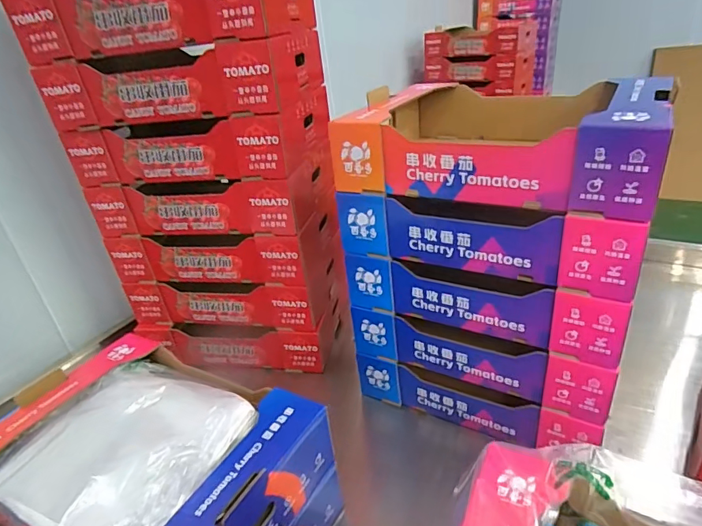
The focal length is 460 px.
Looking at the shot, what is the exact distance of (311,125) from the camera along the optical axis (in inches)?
34.12

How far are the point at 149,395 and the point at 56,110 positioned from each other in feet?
1.639

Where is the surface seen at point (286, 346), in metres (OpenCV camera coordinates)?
(-0.127, 0.166, 0.914)

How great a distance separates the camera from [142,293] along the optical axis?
37.96 inches

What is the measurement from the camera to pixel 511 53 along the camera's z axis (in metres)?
1.885

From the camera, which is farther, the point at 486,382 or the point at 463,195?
the point at 486,382

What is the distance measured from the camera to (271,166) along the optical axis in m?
0.743

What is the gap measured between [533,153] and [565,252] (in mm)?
123

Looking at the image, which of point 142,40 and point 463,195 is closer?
point 463,195

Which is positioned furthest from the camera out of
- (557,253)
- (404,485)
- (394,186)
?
(404,485)

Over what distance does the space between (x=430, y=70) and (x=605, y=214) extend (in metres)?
1.799

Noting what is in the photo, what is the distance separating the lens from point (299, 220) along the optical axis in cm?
81.0

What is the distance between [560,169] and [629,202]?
0.076 metres

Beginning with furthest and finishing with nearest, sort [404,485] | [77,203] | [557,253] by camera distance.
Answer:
1. [77,203]
2. [404,485]
3. [557,253]

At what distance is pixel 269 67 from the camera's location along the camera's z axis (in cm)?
66.4

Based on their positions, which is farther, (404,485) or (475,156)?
(404,485)

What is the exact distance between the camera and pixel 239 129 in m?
0.715

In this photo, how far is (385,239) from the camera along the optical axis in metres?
0.675

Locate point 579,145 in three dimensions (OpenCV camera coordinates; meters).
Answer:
(0.239, -0.123, 0.480)

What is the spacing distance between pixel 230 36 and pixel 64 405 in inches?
22.40

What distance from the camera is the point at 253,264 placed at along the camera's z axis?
0.849 m

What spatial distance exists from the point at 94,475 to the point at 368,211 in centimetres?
46.6

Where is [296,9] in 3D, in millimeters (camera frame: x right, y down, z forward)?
(-91, -424, 773)
